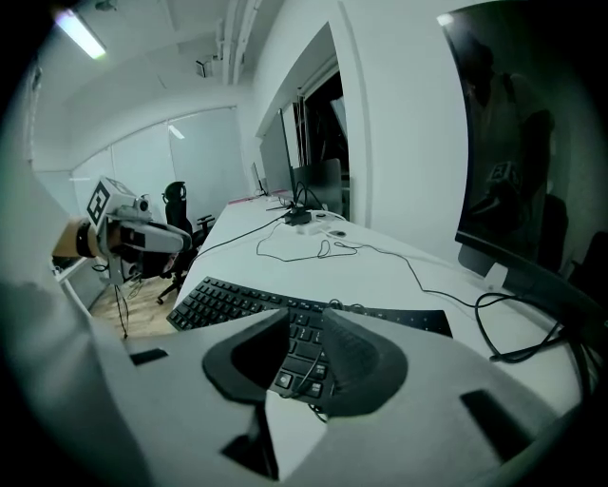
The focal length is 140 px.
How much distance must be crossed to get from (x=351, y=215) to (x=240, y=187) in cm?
229.0

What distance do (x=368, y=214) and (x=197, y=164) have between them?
265.8 centimetres

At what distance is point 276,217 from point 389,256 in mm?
598

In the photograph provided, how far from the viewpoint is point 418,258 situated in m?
0.297

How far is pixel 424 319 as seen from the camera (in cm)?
14.0

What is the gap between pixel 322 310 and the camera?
0.183 m

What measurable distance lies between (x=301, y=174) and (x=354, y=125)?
42.0 cm

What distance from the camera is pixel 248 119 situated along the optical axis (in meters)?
1.892

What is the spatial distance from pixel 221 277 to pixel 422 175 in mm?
625

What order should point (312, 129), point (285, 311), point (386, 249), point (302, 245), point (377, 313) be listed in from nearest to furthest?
point (285, 311) < point (377, 313) < point (386, 249) < point (302, 245) < point (312, 129)

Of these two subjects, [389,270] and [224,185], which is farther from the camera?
[224,185]

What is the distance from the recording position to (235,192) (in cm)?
228.6

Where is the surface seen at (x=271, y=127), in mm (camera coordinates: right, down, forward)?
(-166, -523, 562)

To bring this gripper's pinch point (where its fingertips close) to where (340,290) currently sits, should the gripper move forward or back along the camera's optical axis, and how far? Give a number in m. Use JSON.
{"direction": "forward", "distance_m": 0.143}

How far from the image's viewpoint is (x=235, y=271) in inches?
13.52

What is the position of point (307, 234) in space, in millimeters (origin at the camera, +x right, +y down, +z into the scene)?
(4, -15, 506)

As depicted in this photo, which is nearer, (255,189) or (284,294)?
(284,294)

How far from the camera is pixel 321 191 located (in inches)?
26.39

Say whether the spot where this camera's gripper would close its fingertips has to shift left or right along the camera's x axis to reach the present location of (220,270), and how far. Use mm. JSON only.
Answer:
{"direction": "left", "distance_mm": 228}

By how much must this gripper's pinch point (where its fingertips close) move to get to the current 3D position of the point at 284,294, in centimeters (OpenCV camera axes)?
(-3.4, 5.3, 15.1)

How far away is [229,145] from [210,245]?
231.6cm

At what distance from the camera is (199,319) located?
18.0 centimetres

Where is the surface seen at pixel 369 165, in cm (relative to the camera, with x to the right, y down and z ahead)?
(24.1, -27.9, 48.5)

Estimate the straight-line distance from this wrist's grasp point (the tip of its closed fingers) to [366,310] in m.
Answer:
0.121

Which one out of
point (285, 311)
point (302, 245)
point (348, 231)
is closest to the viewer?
point (285, 311)

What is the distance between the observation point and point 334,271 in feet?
0.996

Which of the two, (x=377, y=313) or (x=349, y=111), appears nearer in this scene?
(x=377, y=313)
